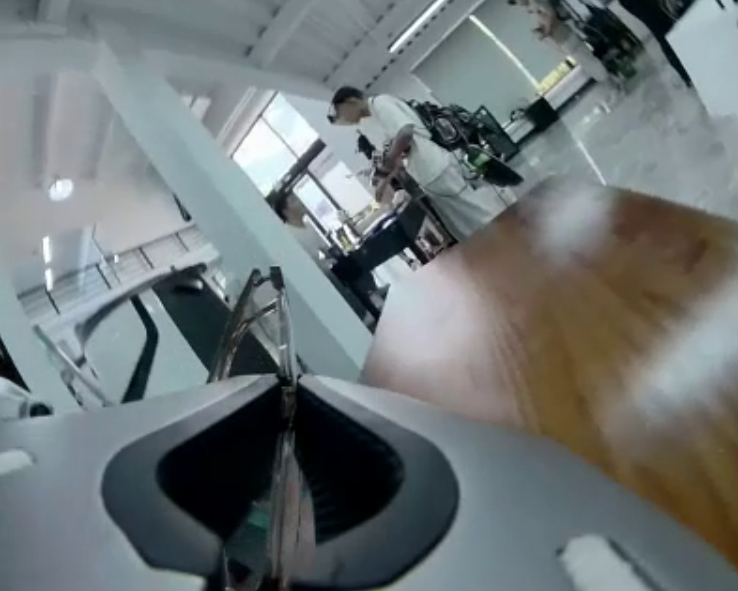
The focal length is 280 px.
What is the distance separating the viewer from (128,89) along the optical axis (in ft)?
2.56

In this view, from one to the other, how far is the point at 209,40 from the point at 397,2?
115.36 inches

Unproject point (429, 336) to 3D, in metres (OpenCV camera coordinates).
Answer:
(0.116, 0.080, 0.570)

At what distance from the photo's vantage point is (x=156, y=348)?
3.107 feet

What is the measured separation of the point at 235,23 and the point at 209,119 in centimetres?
493.5

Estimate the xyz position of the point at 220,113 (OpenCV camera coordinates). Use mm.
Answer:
(-3292, -4206, 5025)

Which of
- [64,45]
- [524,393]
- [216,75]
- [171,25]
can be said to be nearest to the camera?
[524,393]

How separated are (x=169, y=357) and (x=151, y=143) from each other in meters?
0.98

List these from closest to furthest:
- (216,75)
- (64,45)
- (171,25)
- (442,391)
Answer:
(442,391)
(64,45)
(171,25)
(216,75)

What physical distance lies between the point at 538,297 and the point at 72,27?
224.2 cm

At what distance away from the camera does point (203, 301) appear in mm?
1166

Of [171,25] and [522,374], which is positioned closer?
[522,374]

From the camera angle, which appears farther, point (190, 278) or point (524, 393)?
point (190, 278)

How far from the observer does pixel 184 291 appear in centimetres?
110.6

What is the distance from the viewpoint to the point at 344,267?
5.270 ft

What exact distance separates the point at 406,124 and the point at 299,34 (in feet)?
6.94

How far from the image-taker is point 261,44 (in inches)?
73.27

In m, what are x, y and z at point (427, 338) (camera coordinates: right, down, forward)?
(0.112, 0.083, 0.569)

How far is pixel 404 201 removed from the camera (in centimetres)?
207.2

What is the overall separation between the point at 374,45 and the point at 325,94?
104.4 centimetres

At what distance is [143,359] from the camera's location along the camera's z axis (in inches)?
35.46

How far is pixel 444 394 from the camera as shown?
408 mm

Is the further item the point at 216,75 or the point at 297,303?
the point at 216,75
